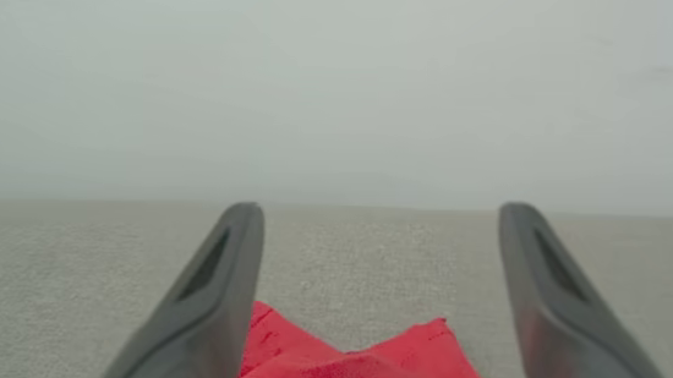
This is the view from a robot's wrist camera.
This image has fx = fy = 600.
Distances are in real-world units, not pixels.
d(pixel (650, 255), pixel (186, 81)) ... 19 inches
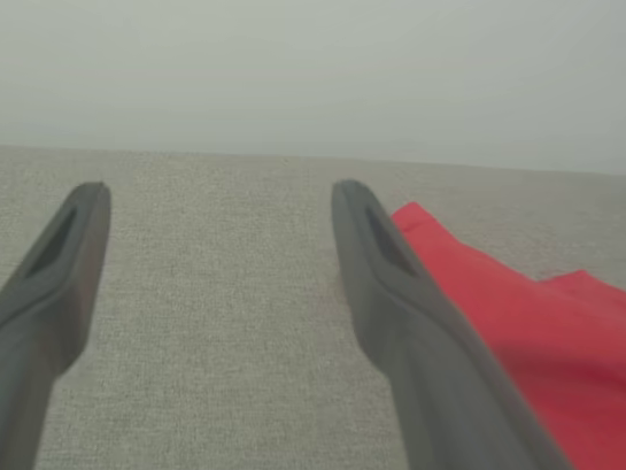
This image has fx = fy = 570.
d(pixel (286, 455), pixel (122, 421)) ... 3 inches
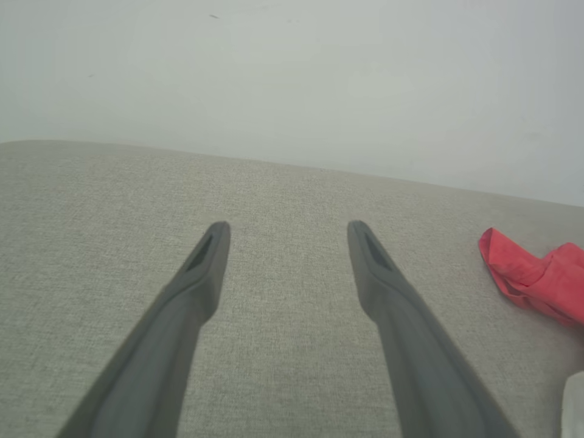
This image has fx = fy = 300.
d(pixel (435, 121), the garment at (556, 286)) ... 16 inches
